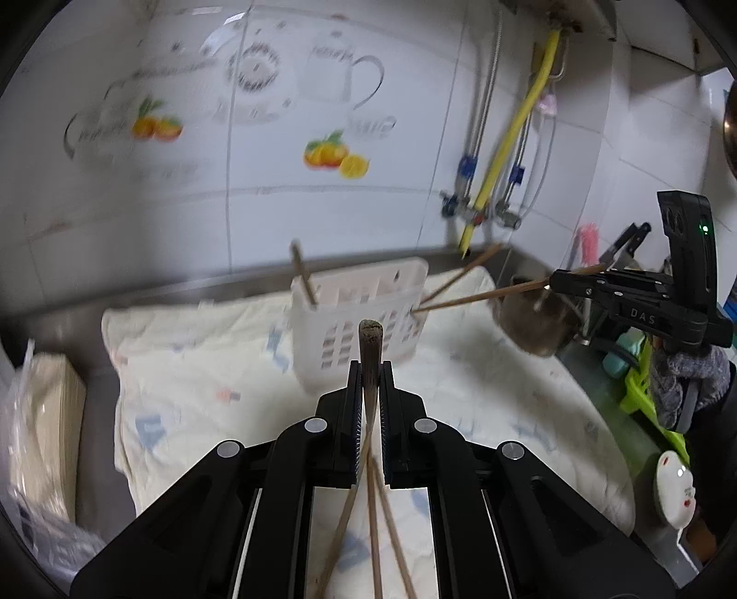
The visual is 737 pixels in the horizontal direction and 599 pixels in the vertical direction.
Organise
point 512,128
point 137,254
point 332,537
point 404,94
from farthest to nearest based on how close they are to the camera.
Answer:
point 512,128, point 404,94, point 137,254, point 332,537

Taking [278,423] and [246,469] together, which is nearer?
[246,469]

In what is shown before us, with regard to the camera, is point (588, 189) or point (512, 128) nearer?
point (512, 128)

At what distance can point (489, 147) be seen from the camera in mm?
471

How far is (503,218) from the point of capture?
1.742 ft

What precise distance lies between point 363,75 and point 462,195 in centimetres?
27.3

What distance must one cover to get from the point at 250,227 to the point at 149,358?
23.7cm

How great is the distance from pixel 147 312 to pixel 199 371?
0.355 feet

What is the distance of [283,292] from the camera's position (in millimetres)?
400

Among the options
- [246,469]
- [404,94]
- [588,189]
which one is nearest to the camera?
[246,469]

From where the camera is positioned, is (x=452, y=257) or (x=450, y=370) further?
(x=452, y=257)

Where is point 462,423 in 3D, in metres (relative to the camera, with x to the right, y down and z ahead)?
(0.125, 0.172, 0.348)

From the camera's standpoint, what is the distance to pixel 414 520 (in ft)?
0.75

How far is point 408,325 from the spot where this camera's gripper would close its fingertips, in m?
0.26

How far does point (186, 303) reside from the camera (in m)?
0.32

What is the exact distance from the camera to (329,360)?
1.089 feet

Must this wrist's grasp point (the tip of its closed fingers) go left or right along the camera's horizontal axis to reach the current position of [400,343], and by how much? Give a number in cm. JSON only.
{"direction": "right", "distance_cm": 4.2}

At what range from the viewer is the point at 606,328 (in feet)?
1.75

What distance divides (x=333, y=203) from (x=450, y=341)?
1.013ft

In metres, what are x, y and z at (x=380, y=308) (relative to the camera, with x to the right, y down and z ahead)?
(0.011, 0.013, 0.322)

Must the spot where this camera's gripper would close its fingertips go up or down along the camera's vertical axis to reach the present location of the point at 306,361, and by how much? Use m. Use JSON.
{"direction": "down", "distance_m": 0.041}

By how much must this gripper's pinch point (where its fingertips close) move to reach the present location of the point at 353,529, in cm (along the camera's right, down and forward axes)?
(-1.7, 19.8, 8.5)

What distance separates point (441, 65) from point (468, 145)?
0.536ft

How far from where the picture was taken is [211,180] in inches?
11.34

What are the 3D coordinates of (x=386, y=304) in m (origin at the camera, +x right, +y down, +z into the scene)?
(0.018, 0.007, 0.323)

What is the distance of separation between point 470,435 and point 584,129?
666mm

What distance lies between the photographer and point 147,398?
264 millimetres
